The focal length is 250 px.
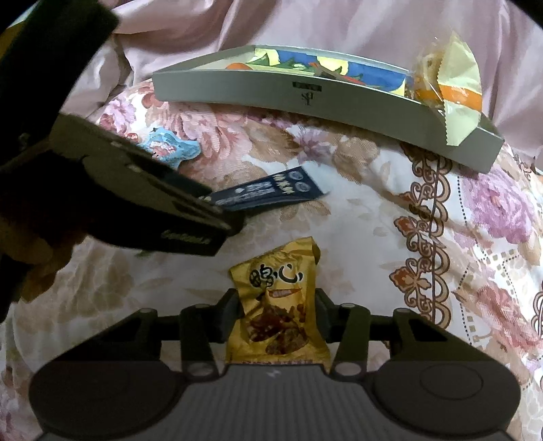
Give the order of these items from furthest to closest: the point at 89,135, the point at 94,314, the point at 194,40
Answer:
the point at 194,40
the point at 94,314
the point at 89,135

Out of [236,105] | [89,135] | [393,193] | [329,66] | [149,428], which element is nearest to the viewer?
[149,428]

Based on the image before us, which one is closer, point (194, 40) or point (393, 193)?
point (393, 193)

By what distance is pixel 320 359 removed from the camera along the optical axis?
0.393 ft

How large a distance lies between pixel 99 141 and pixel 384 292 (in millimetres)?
208

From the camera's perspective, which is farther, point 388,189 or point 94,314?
point 388,189

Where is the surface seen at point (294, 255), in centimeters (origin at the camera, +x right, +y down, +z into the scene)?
(1.3, 1.3, 15.6)

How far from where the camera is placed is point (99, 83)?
1.034 ft

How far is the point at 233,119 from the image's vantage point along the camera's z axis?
0.237 m

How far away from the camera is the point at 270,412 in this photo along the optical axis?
4.2 cm

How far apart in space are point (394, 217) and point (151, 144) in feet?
0.896

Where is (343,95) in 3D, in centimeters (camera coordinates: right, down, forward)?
(5.1, -10.5, 16.2)

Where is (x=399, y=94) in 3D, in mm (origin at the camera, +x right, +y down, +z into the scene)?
(181, -204, 290)

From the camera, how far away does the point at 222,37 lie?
37.4cm

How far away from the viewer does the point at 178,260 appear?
0.180m

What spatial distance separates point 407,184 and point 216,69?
0.639 feet

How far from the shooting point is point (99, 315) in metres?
0.144

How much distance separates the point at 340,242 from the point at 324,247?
0.014 meters

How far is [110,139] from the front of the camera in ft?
0.411

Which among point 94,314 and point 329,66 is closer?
point 94,314

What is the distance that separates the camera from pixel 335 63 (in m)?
0.337

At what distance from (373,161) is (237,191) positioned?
11.8cm

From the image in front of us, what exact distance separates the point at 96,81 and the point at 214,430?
1.707 ft
